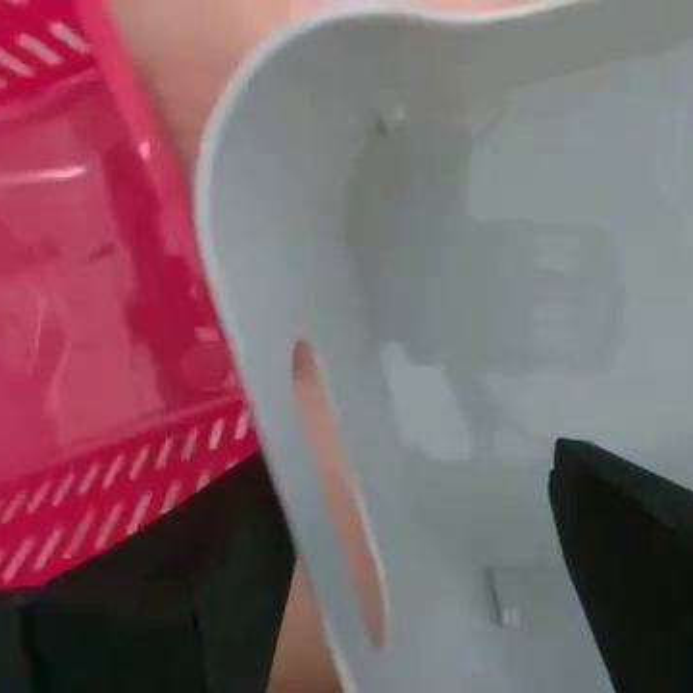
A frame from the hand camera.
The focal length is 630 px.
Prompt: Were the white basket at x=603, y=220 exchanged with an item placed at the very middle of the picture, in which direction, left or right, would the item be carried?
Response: right

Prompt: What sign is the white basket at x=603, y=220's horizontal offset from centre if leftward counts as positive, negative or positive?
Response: negative

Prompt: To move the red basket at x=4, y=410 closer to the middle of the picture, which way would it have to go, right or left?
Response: right

